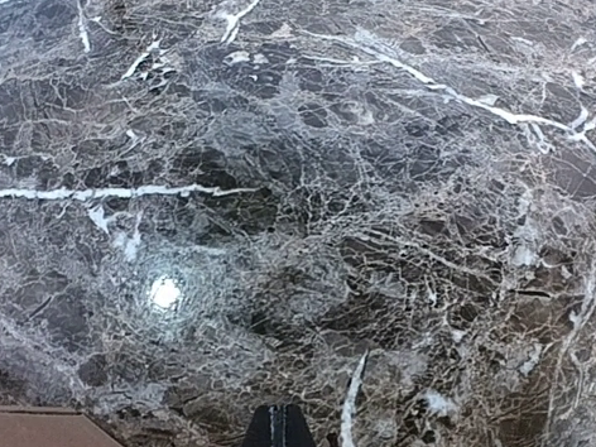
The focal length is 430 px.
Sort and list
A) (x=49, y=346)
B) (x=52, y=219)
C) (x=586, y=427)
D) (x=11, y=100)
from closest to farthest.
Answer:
(x=586, y=427) → (x=49, y=346) → (x=52, y=219) → (x=11, y=100)

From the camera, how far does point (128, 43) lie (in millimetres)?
277

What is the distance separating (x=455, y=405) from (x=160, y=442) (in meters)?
0.13

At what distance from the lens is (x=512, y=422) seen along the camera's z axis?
0.16 meters

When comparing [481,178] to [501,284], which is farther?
[481,178]

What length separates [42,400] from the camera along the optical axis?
177 mm

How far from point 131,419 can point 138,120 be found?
0.555 ft

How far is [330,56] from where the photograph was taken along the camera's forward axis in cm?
25.2

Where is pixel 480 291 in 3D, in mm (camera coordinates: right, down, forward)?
(83, 31, 185)

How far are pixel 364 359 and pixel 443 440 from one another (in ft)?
0.16

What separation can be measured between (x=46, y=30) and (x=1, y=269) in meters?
0.22

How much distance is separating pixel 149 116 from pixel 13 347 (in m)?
0.16

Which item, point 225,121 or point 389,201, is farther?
point 225,121

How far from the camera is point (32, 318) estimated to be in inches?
7.70

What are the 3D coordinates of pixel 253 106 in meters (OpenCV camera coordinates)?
(-0.025, -0.067, 0.240)

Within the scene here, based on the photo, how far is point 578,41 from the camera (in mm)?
247

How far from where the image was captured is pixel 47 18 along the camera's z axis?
1.022 feet

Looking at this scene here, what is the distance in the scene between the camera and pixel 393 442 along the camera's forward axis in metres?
0.16

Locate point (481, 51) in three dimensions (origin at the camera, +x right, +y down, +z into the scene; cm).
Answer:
(11.9, -10.9, 24.6)

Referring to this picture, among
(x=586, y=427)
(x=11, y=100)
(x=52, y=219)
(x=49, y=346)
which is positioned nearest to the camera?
(x=586, y=427)

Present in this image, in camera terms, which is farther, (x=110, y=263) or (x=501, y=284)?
(x=110, y=263)

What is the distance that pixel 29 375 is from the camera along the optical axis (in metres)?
0.18

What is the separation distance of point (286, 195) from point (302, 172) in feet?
0.05
